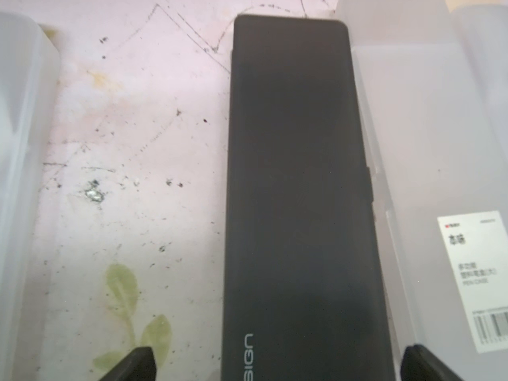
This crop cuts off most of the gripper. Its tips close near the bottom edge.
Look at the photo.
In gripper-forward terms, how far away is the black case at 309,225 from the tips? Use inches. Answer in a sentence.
The remaining forward travel before the fingers are even with the black case at 309,225 is 1.7 in.
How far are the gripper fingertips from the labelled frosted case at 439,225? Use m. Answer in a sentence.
The distance separating the labelled frosted case at 439,225 from the fingertips is 0.095 m.
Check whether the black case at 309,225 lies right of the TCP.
yes
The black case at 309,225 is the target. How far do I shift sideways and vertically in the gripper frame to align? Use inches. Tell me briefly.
You'd move 0.6 in to the right and 1.0 in up.
